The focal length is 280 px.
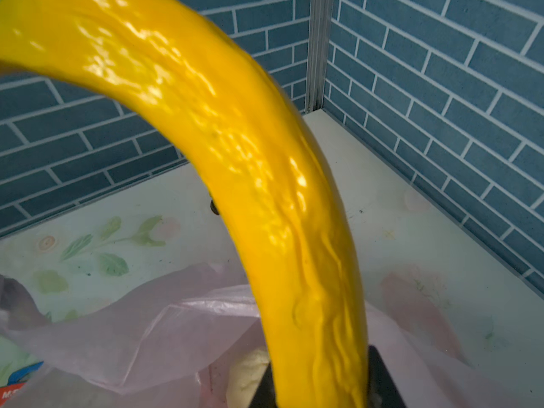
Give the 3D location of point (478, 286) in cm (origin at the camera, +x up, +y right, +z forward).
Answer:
(-12.2, 32.6, 40.5)

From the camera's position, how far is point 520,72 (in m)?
0.319

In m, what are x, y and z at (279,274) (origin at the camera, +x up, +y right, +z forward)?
(-0.014, 0.002, 0.063)

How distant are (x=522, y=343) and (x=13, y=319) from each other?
1.761 ft

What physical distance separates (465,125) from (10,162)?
0.683 meters

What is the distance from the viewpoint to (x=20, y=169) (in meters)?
0.492

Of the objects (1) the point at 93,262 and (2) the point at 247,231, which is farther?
(1) the point at 93,262

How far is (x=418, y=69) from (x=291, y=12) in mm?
261

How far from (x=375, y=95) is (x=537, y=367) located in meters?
0.490

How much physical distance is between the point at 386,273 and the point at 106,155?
1.651ft

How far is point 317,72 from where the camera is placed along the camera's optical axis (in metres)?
0.635

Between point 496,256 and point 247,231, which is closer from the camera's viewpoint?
point 247,231

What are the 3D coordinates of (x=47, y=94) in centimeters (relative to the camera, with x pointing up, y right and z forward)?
(13.9, -29.7, 44.3)

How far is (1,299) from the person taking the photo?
18.6cm

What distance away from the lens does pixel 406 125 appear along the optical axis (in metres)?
0.514

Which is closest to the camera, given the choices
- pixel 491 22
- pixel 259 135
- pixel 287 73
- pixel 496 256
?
pixel 259 135

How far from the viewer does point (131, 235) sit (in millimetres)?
486

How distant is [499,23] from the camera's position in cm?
31.9

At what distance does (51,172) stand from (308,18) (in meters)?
0.514

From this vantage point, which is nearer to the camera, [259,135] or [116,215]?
[259,135]

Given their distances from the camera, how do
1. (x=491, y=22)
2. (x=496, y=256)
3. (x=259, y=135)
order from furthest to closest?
(x=496, y=256), (x=491, y=22), (x=259, y=135)

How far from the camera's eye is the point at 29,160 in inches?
19.27

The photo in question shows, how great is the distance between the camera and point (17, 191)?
51.0 cm
